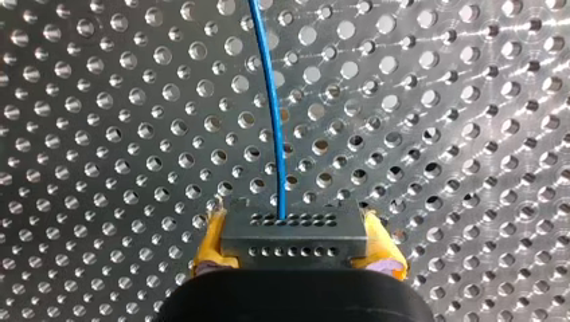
The distance between the lens and the connector at column 293, row 244 is 11.0 cm.
Seen from the camera, pixel column 382, row 74 lies at a depth of 21.4 cm.
Comparing pixel column 10, row 149 with pixel column 363, row 282, the nearer to the camera is pixel column 363, row 282.
By my estimate, pixel column 463, row 23 is 20.3 cm from the camera.
The distance separating pixel column 463, row 23 and the connector at column 293, row 244 is roughly 15.7 cm.
Pixel column 10, row 149 and pixel column 363, row 282 sit about 25.4 cm from each other.
